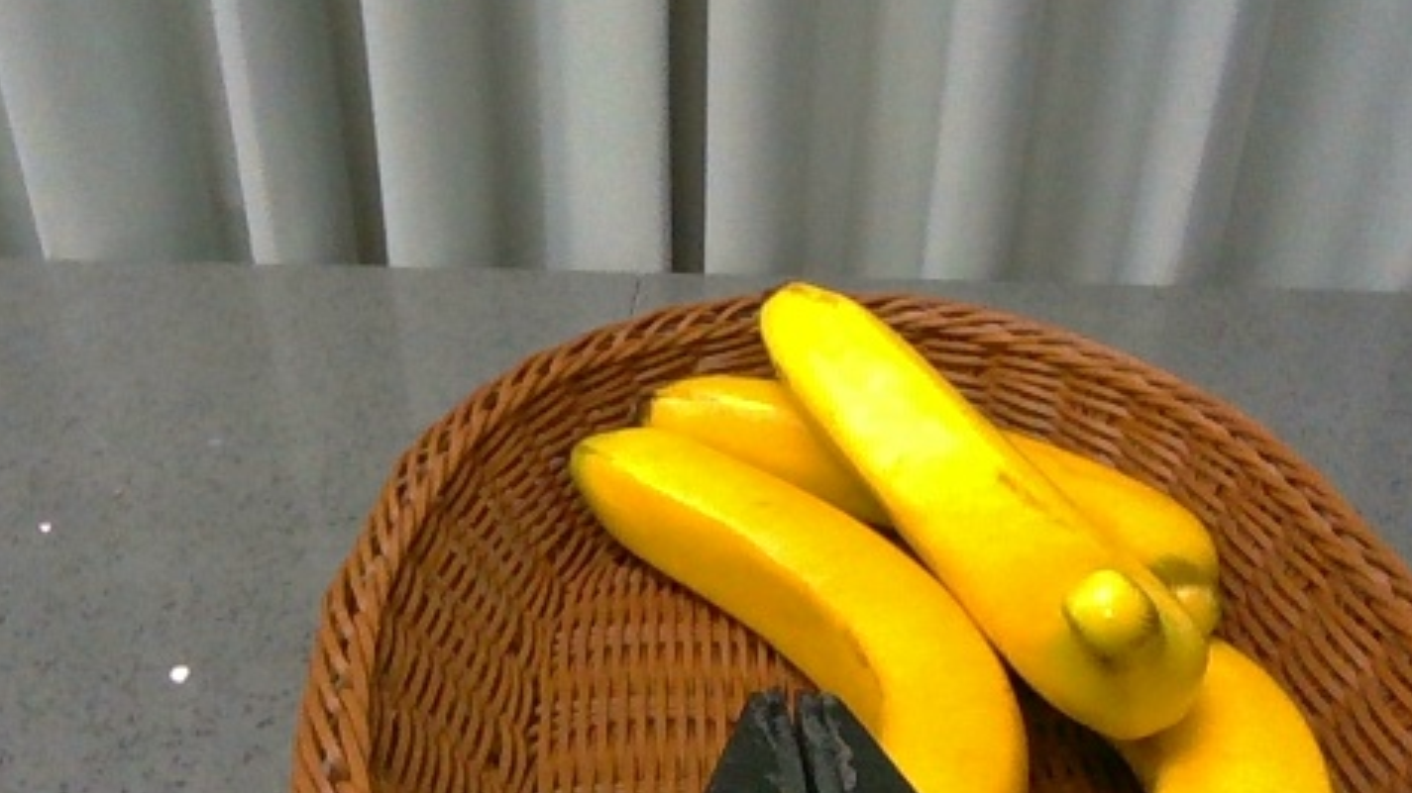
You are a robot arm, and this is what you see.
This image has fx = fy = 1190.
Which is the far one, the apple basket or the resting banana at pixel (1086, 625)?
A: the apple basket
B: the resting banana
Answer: A
